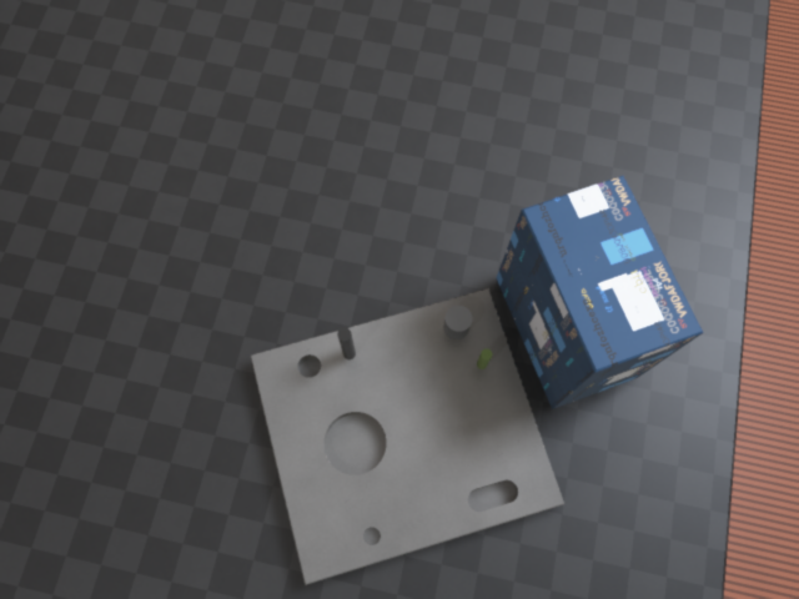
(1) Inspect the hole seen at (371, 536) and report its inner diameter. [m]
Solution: 0.008 m
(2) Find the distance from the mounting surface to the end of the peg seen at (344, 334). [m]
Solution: 0.037 m
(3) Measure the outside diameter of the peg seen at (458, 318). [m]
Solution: 0.013 m
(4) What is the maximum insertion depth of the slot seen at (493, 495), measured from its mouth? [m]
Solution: 0.008 m
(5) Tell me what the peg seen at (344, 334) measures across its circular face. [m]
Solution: 0.007 m
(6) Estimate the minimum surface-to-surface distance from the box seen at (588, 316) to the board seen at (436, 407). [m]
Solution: 0.008 m
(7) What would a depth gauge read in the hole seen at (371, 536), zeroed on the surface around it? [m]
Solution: 0.004 m
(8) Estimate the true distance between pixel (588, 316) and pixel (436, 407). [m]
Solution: 0.100 m
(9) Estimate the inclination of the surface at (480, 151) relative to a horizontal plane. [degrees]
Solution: 0 deg
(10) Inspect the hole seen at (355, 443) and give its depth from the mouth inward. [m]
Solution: 0.007 m
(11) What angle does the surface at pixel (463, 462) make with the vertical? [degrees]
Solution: 90 deg
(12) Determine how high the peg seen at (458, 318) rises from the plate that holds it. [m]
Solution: 0.016 m
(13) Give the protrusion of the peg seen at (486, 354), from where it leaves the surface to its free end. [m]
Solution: 0.021 m
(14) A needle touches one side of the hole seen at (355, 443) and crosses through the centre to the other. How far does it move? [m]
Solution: 0.031 m
